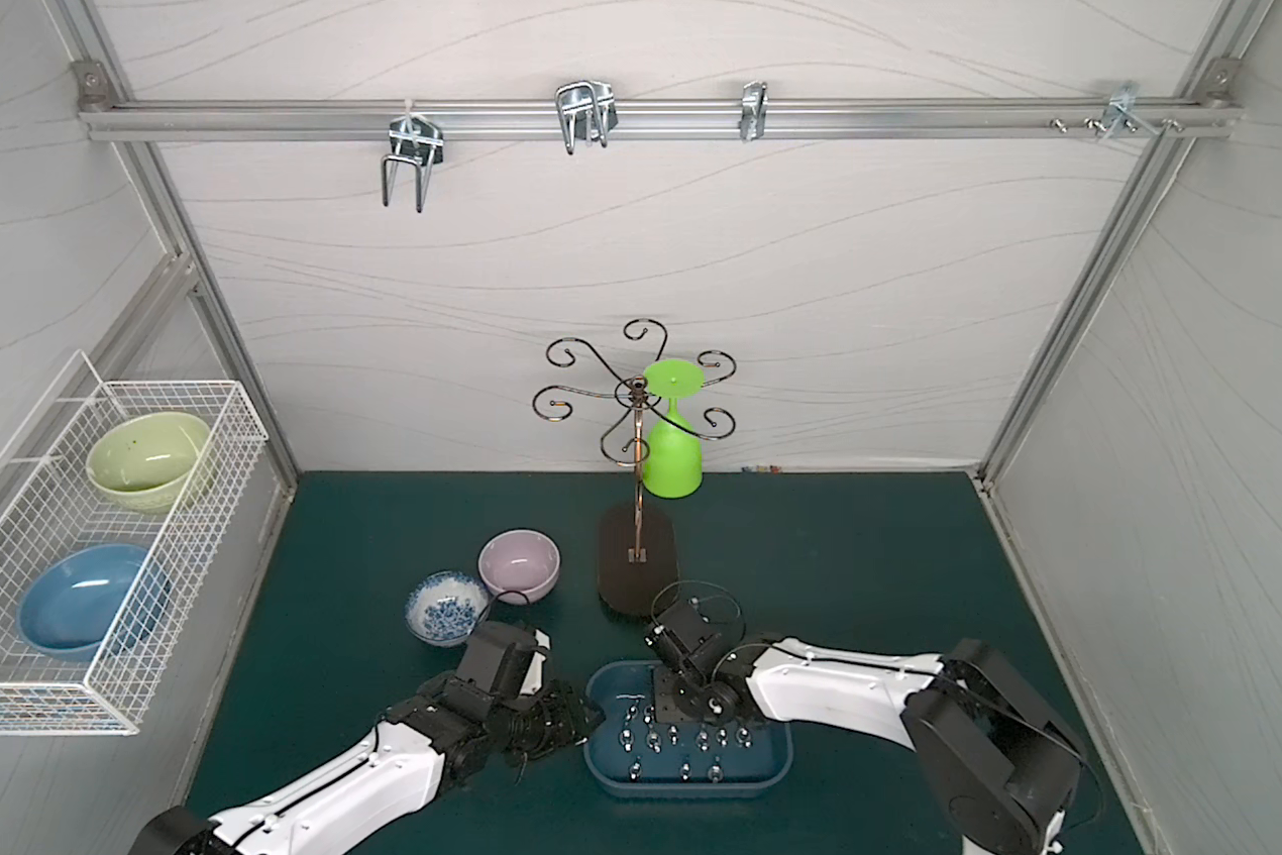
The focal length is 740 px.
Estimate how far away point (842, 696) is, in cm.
59.1
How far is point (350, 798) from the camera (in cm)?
52.1
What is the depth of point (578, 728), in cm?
75.8
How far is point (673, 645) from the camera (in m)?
0.768
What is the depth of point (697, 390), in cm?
87.2
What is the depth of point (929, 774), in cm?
52.2
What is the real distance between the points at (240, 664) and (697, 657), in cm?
65.9
